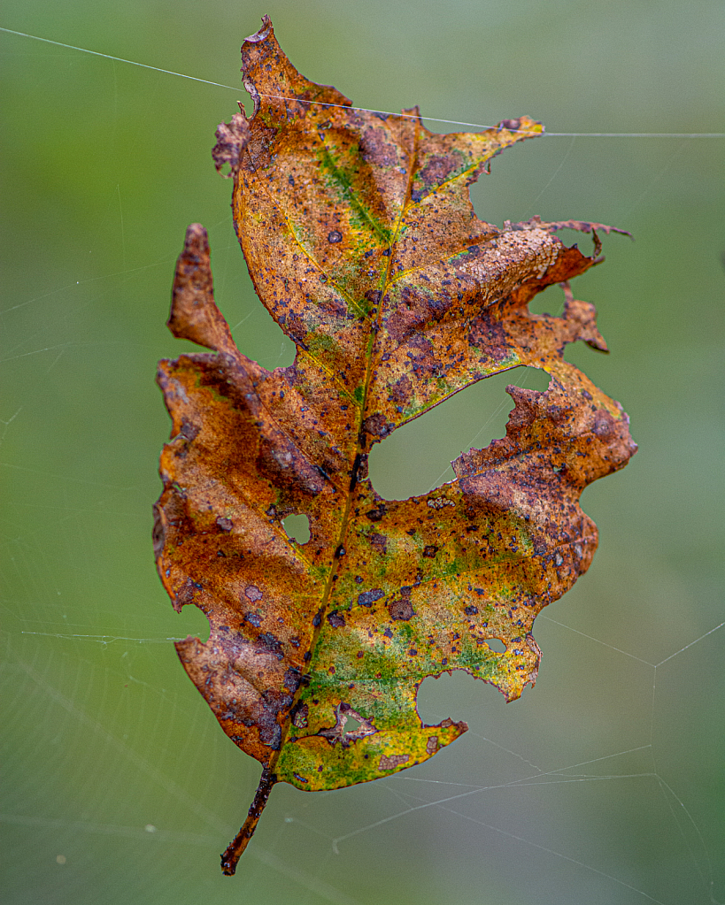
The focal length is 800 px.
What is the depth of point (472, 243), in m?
0.103
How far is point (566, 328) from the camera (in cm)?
11.3
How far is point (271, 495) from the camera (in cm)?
9.6
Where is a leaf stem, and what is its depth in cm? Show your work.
Position in the image: (248, 824)
Endpoints: (225, 874), (272, 773)
Apparent size = √((272 - 225)² + (874 - 773)²) = 111 px
Physical size ≈ 1.3 cm
Distance from the camera = focal length × physical size / apparent size = 800 × 1.3 / 111 = 9.4 cm
